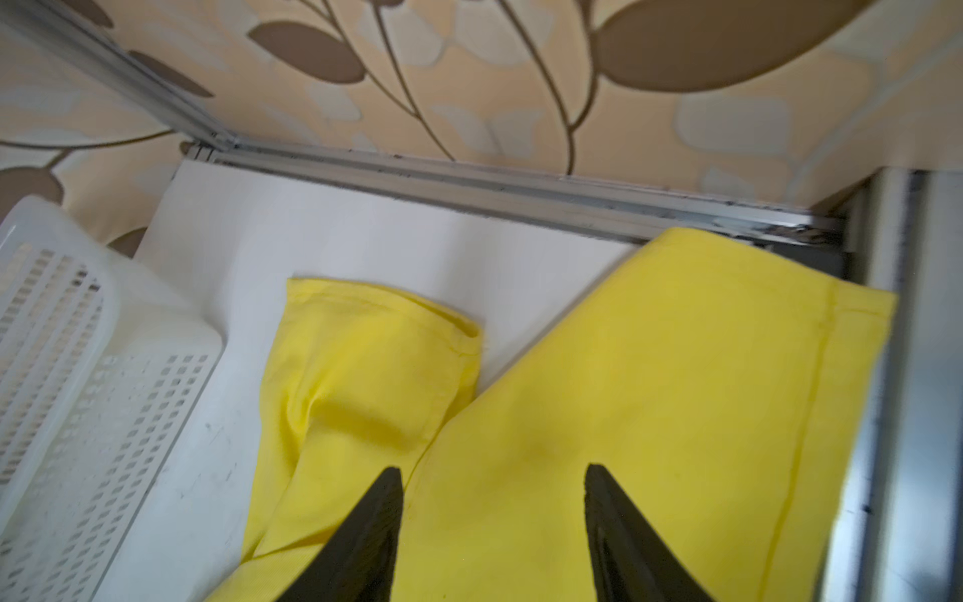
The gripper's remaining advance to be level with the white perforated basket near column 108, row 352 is thirteen centimetres.
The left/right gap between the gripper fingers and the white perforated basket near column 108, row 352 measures twenty-seven centimetres to the left.
